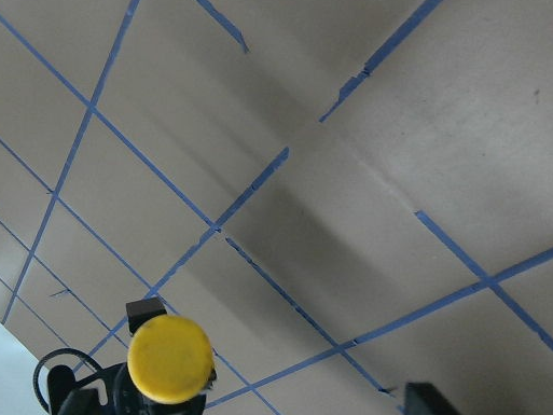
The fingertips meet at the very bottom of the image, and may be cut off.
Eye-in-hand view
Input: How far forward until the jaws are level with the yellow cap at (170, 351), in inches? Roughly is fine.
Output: 7 inches in the pointing direction.
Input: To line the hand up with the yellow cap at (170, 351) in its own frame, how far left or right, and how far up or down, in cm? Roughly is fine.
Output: You'd move 4 centimeters left and 5 centimeters down.
